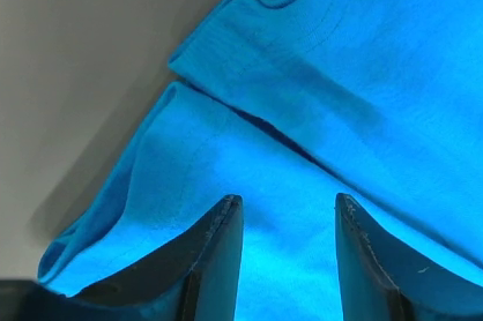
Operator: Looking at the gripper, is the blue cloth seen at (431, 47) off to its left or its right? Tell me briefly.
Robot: Should be right.
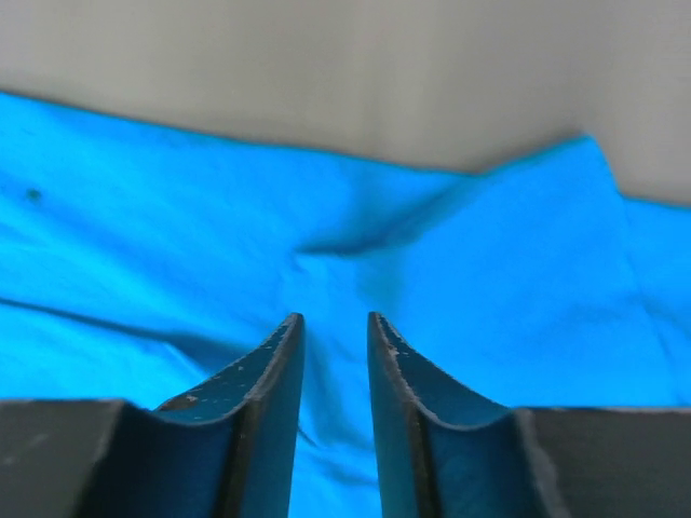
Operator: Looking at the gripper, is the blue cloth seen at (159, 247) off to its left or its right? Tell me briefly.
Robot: Should be left.
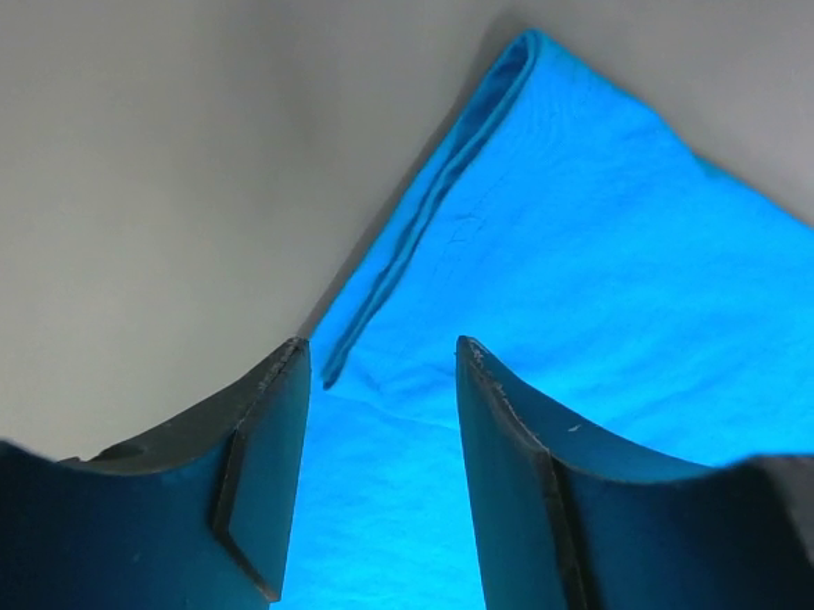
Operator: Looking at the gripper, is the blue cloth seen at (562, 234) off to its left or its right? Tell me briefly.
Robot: Should be right.
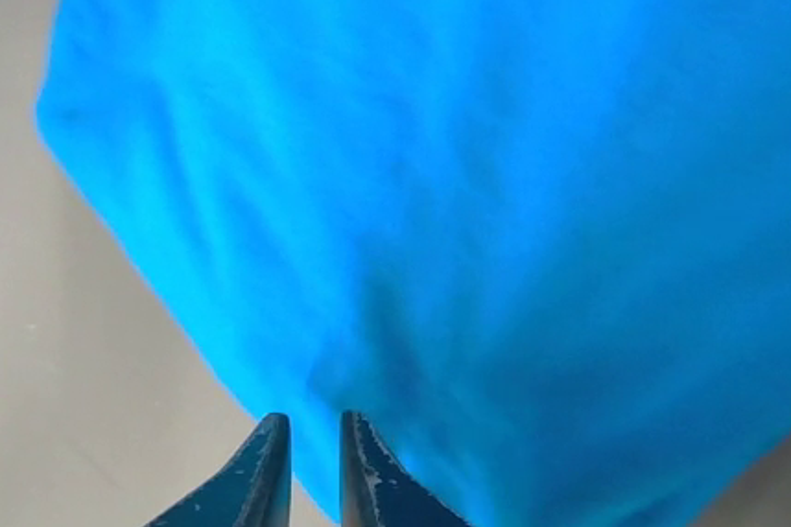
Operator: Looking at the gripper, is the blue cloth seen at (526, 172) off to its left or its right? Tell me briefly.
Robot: Should be right.
